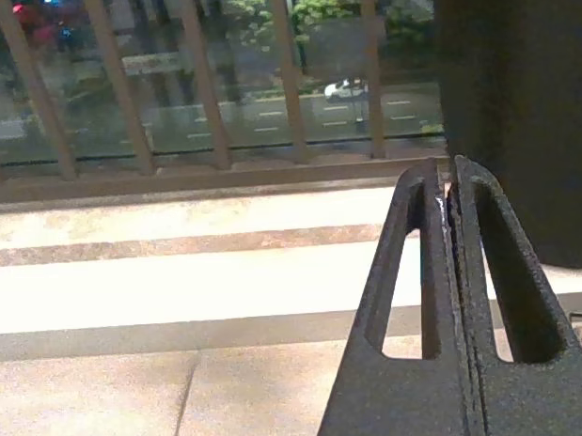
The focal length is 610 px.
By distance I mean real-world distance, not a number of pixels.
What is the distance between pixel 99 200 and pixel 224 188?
207 mm

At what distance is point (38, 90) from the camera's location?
0.981 meters

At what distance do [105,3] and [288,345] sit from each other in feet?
2.069

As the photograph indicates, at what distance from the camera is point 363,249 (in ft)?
3.341

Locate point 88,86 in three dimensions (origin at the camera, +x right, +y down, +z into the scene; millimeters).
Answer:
(-303, -203, 999)

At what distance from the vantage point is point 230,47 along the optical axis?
3.072 feet

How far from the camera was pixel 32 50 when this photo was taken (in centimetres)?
97.1

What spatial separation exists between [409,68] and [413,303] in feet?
1.350

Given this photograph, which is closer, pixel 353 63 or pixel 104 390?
pixel 353 63

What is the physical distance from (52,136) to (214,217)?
0.905 feet

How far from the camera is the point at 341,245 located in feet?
3.269

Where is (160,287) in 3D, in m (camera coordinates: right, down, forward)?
(-0.211, 0.114, 1.080)

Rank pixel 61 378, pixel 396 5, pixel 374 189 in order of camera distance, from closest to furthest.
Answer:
pixel 396 5, pixel 374 189, pixel 61 378

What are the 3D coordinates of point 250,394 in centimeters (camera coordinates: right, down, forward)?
(-6.2, 29.3, 105.6)

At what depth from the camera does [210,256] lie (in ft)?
3.389

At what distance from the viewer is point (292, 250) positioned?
3.319 feet

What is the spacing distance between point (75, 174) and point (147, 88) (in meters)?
0.188

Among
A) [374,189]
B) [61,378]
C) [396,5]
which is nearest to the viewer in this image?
[396,5]

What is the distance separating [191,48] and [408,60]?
1.056 feet

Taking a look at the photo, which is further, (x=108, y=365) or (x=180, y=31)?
(x=108, y=365)

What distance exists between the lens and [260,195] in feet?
3.380

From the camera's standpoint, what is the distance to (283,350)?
1.119 metres

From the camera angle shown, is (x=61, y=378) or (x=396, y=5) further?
(x=61, y=378)
